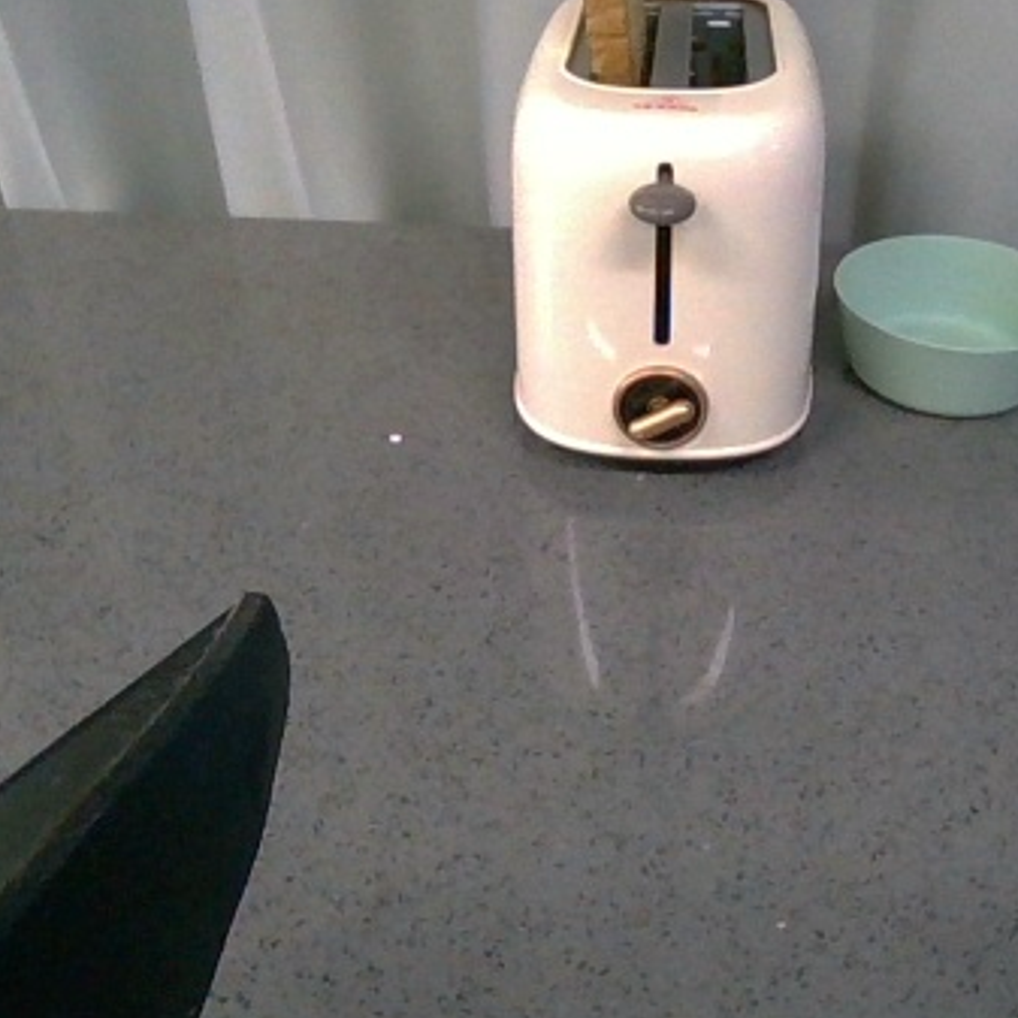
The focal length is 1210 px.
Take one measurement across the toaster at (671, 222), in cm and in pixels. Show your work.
Actual size ~ 12.2 cm
Endpoints: (515, 222), (820, 222)
Apparent size = 820 - 515 = 305 px
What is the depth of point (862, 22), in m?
0.69
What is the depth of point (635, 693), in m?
0.43
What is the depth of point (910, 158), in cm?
73.0
